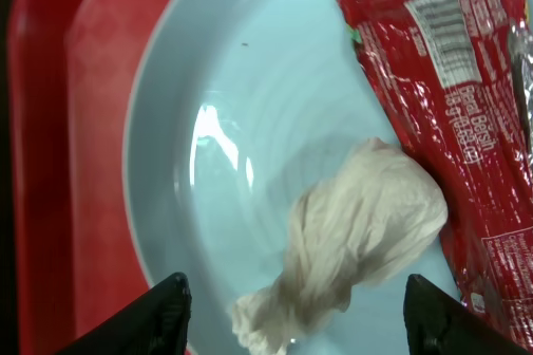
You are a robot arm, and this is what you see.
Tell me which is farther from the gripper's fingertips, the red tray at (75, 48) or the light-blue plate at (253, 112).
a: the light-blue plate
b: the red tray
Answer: b
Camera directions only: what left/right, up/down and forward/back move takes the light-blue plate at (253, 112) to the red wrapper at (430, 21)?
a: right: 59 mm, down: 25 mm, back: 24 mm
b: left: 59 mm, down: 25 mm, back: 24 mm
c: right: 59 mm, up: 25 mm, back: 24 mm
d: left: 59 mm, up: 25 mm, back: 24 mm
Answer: c
